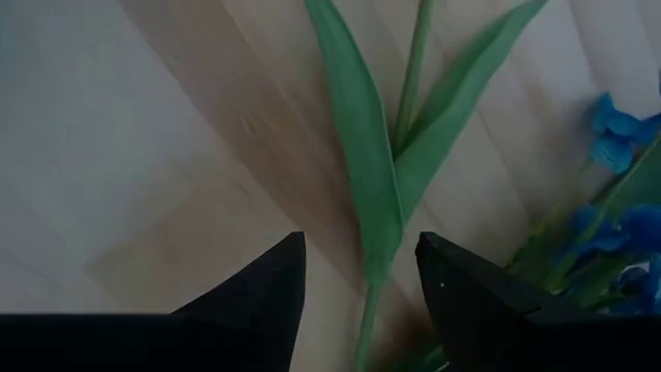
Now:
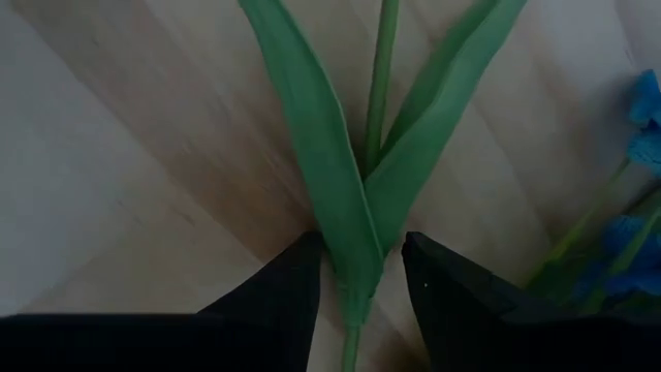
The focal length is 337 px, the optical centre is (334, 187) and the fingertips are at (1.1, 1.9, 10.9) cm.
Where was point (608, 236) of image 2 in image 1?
[575, 218]
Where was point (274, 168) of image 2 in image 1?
[315, 151]
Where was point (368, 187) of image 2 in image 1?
[398, 170]
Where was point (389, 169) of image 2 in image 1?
[413, 157]
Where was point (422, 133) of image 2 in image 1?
[438, 132]
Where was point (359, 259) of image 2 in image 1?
[385, 228]
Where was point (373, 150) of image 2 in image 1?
[400, 142]
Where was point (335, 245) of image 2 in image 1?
[365, 214]
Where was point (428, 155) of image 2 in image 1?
[441, 149]
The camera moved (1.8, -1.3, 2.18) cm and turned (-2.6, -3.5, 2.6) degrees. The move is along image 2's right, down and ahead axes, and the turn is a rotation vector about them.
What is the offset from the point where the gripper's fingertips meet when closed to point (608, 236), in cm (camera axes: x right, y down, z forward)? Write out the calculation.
Same point in image 1: (575, 218)
Lens distortion: small
Corrected for the turn = (575, 218) rotated by (2.6, 3.5, -2.6) degrees = (608, 192)
Shift in y = 192 - 236 = -44 px
Pixels from centre = 192 - 187 = 5 px
Depth = (focal length * move down - pixels from centre * move ahead) / shift = (337 * (-1.3) - 5 * 2.18) / (-44) = (-438.1 - 10.9) / (-44) = -449 / (-44) = 10.2 cm
Right of the camera = (x - centre x) * depth / focal length = (608 - 334) * 10.2 / 337 = 8.3 cm
Down from the camera = (y - centre y) * depth / focal length = (236 - 187) * 10.2 / 337 = 1.5 cm
From the fingertips = (right, down, depth) - fingertips = (8.3, 1.5, 10.2) - (1.1, 1.9, 10.9) = (7.2, -0.4, -0.7) cm
Would the fingertips close on that exact spot? no
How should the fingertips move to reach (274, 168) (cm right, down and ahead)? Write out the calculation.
Same point in image 1: (315, 151)
Lens distortion: small
Corrected for the turn = (315, 151) rotated by (2.6, 3.5, -2.6) degrees = (334, 136)
Shift in x = 334 - 274 = 60 px
Pixels from centre = 334 - 334 = 0 px
Depth = (focal length * move right - pixels from centre * move ahead) / shift = (337 * 1.8 - 0 * 2.18) / 60 = (606.6 - 0) / 60 = 606.6 / 60 = 10.1 cm
Right of the camera = (x - centre x) * depth / focal length = (274 - 334) * 10.1 / 337 = -1.8 cm
Down from the camera = (y - centre y) * depth / focal length = (168 - 187) * 10.1 / 337 = -0.6 cm
From the fingertips = (right, down, depth) - fingertips = (-1.8, -0.6, 10.1) - (1.1, 1.9, 10.9) = (-2.9, -2.5, -0.8) cm
Would the fingertips close on that exact spot? no
